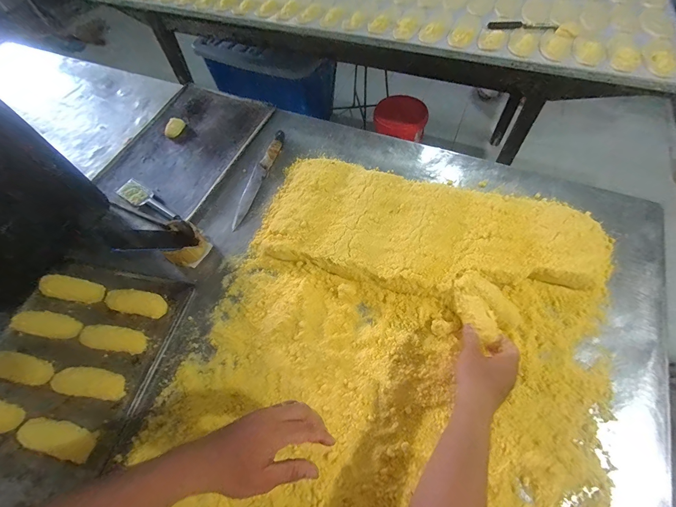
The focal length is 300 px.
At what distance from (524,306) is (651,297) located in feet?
0.76

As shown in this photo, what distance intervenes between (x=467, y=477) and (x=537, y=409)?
0.21 m

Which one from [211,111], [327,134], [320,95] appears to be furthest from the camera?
[320,95]

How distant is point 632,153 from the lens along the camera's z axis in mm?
1944

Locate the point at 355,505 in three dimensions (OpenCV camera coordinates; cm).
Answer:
(2.5, 36.0, 43.3)

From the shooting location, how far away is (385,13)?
1159mm

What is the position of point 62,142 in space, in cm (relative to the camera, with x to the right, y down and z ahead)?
(-83.6, -33.6, 92.0)

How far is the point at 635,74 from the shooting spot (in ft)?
2.93

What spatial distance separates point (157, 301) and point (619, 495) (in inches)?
32.40

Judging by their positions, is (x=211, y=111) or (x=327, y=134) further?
(x=211, y=111)

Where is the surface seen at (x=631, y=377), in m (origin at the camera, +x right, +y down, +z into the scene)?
(0.484, 0.205, 0.500)

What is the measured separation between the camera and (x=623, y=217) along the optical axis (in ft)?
2.10

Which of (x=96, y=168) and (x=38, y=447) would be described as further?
(x=96, y=168)

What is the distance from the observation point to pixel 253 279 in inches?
25.31

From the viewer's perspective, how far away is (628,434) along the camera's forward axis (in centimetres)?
46.7

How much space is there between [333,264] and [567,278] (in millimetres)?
428

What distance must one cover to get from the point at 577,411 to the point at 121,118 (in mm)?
1303

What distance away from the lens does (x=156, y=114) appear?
35.32 inches

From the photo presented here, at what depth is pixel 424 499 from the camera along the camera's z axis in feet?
1.15

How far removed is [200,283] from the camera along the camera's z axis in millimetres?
655

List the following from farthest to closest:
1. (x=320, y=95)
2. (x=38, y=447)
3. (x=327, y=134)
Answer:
(x=320, y=95) > (x=327, y=134) > (x=38, y=447)

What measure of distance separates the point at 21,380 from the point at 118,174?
1.695ft

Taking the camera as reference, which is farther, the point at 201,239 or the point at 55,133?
the point at 55,133
